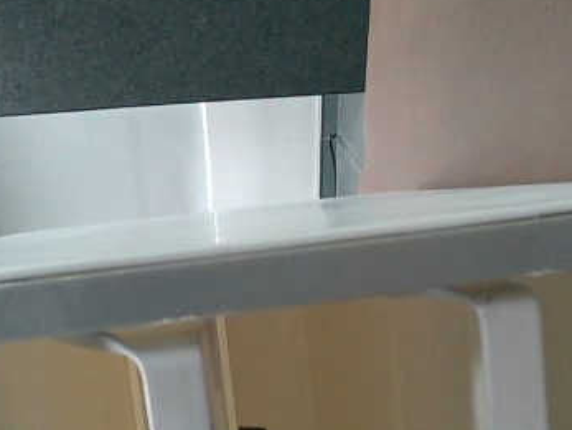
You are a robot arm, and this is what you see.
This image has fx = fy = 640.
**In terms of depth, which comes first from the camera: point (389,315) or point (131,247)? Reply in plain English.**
Between point (389,315) and point (131,247), the lens is nearest to point (131,247).

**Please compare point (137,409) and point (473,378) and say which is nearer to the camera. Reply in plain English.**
Of point (473,378) and point (137,409), the one nearer the lens is point (473,378).

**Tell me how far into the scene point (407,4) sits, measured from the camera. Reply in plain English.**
Looking through the camera, point (407,4) is about 17.8 inches away.

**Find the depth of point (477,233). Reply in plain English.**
From the lens, point (477,233) is about 4.7 inches away.

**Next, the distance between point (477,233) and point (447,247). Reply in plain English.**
Straight-line distance, point (477,233) to point (447,247): 0.2 inches.

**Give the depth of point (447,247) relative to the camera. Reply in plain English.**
Point (447,247) lies at roughly 4.6 inches from the camera.

